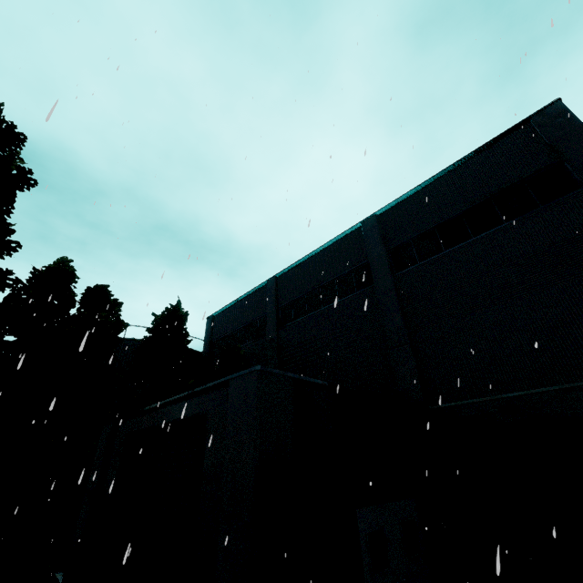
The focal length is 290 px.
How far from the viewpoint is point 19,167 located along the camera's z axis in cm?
951

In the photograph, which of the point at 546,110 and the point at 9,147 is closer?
the point at 9,147

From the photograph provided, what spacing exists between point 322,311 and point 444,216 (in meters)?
7.53

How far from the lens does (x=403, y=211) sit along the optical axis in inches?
584

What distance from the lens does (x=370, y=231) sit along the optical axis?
51.3 ft

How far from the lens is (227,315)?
23.8m

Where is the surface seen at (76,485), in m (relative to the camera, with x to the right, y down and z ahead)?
(-9.67, 8.68, 13.08)

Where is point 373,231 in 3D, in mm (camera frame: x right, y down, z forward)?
(4375, -3166, 15469)

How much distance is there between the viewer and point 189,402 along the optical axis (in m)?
7.47

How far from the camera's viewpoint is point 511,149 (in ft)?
39.4

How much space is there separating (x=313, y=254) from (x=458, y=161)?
893 cm

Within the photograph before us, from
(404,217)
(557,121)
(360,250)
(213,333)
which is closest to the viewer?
(557,121)

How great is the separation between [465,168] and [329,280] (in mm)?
8363

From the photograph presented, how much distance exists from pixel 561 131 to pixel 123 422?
62.2 ft

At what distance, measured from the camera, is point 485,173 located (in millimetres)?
12461

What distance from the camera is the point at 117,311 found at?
1617 cm

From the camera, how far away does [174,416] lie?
7.77m

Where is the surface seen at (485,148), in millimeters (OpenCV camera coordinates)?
(8533, -6295, 12789)

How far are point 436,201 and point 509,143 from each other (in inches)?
133

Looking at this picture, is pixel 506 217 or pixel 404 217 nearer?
pixel 506 217

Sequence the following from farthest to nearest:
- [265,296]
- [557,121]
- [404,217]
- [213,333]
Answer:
[213,333], [265,296], [404,217], [557,121]

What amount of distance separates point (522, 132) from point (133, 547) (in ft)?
63.6
